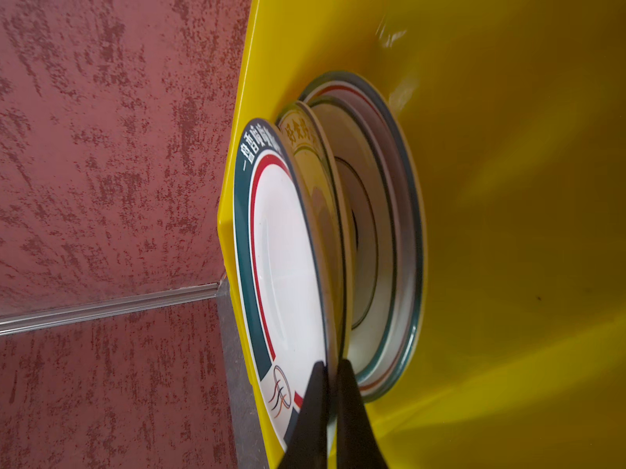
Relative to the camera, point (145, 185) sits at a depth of 37.3 cm.
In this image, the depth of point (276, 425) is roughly 16.8 cm.
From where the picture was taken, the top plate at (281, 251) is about 16.9 cm away.
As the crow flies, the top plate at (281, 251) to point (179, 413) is 80.8 cm.
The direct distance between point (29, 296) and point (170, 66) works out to 64.5 cm.
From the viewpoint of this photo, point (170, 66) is 24.1 cm away.
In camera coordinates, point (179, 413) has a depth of 74.9 cm.
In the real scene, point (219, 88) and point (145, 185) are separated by 18.4 cm, point to point.
